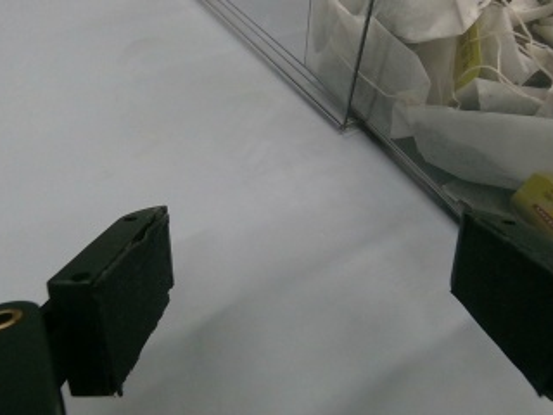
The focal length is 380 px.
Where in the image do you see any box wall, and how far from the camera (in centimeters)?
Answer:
<289, 52>, 21 cm
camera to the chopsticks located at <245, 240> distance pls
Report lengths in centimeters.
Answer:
No chopsticks in view, so I can't say.
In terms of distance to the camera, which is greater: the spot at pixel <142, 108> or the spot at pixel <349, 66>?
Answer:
the spot at pixel <142, 108>
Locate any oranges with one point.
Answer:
The camera can't see the oranges from here.
